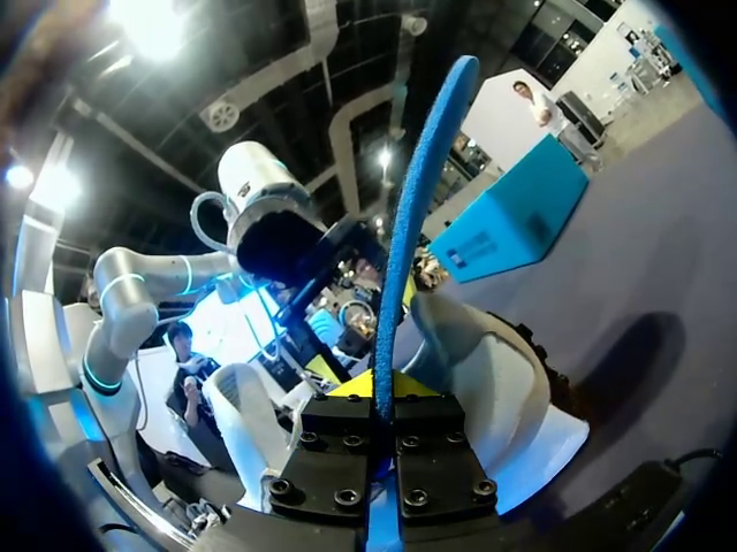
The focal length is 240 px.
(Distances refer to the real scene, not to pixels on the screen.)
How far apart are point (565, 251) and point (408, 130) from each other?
26.719 ft

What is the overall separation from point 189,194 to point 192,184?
0.282 m

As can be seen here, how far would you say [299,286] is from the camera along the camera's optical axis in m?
0.224

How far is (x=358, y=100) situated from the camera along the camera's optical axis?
16.360 ft

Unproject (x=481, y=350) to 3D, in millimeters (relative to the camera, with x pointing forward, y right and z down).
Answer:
(107, 47, 33)

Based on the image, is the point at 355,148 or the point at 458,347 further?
the point at 355,148

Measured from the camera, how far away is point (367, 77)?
172.54 inches

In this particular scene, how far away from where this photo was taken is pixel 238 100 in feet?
11.382

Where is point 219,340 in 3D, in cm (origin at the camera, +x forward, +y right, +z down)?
(155.9, -130.7, 46.1)

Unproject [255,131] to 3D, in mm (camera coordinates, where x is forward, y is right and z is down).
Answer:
(4294, -3050, -3569)

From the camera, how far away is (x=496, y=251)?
0.413 m

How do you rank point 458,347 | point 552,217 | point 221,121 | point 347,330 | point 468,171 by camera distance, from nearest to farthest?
point 458,347 → point 552,217 → point 347,330 → point 221,121 → point 468,171

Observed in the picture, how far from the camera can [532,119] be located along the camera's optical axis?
11.797ft

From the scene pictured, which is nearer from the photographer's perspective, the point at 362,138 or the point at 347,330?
the point at 347,330

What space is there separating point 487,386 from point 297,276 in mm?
185

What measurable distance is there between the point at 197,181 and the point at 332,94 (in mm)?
3903

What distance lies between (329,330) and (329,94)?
5.371 meters

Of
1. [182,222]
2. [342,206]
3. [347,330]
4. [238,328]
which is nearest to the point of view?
[238,328]

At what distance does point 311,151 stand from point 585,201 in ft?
22.550

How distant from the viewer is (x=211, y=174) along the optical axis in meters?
4.382

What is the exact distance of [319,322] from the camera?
3.095 m

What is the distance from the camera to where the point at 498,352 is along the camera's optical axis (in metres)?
0.104

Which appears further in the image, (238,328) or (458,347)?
(238,328)
